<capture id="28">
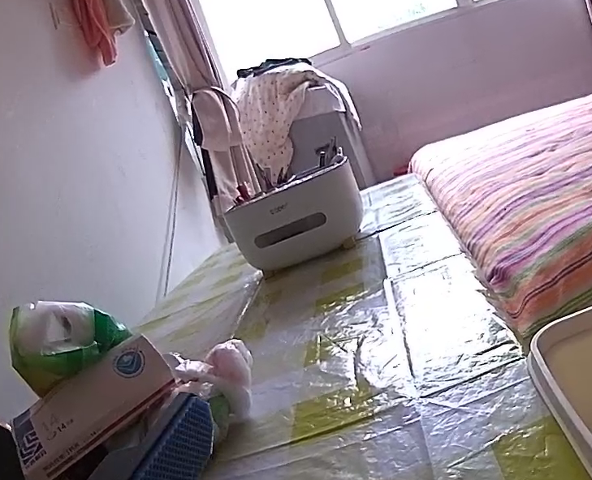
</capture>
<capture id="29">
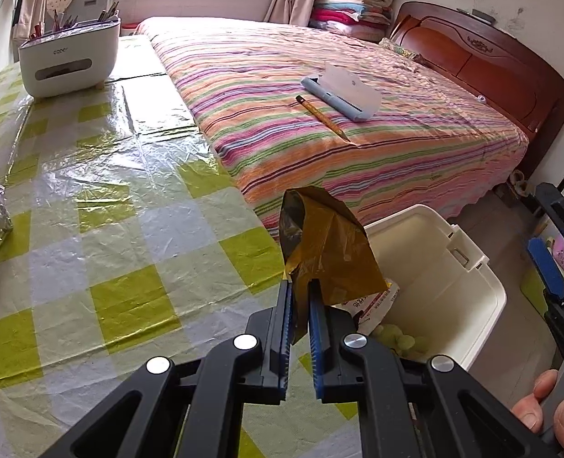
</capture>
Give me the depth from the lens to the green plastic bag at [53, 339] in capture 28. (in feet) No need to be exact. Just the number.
1

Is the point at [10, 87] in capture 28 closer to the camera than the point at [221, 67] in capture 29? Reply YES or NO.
NO

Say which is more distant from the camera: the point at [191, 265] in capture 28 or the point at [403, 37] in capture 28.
point at [403, 37] in capture 28

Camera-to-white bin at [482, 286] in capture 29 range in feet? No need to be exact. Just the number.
1

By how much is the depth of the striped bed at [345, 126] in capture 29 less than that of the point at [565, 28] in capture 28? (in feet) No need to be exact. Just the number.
7

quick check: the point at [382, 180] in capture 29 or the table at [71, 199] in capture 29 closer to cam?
table at [71, 199] in capture 29

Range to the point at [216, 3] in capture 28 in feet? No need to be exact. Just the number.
9

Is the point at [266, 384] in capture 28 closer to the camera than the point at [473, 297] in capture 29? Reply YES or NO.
NO

